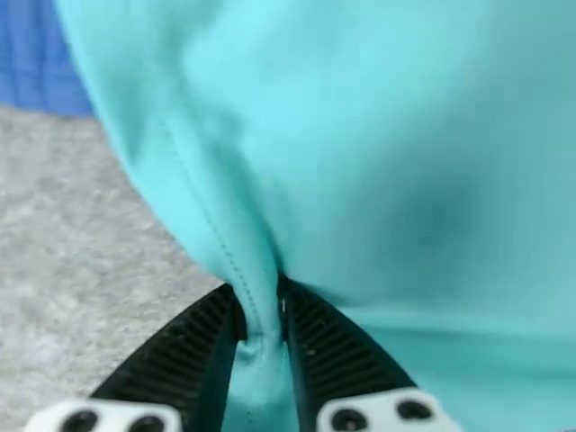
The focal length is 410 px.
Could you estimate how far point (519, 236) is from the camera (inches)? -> It's about 4.3 inches away.
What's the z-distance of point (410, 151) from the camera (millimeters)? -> 100 millimeters.
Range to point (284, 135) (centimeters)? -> Estimated at 9.8 centimeters.
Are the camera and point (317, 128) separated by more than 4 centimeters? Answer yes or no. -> yes
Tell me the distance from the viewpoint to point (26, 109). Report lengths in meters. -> About 0.099 meters from the camera.
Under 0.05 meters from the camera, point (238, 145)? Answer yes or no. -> no
